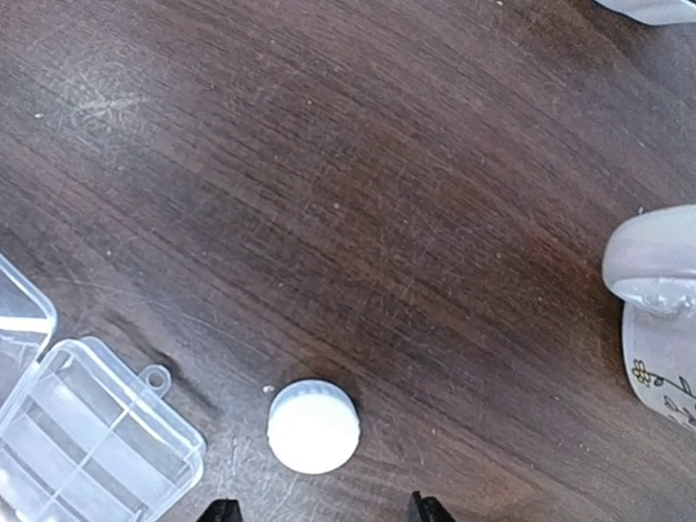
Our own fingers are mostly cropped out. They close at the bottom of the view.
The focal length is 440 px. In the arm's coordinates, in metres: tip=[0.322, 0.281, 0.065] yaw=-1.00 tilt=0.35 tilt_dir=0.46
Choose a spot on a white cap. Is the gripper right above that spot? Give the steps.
White cap: pixel (315, 420)
Going straight down, the gripper lands at: (318, 446)
Offset right in the image ≈ 0.000 m
Offset up in the image ≈ 0.009 m
Image right, in the arm's axes = (cos(yaw), sin(yaw)) = (cos(-1.00), sin(-1.00)) = (0.540, -0.841)
Image up, in the arm's axes = (-sin(yaw), cos(yaw)) = (0.841, 0.540)
Move = offset right * image right + offset up * image up = 0.000 * (0.540, -0.841) + 0.009 * (0.841, 0.540) = (0.008, 0.005) m
Target = tip + move = (0.322, 0.281) + (0.008, 0.005) = (0.330, 0.286) m
Length of the move = sqrt(0.008^2 + 0.005^2) = 0.009 m
Lined up (within 0.02 m)? 0.009 < 0.02, so yes
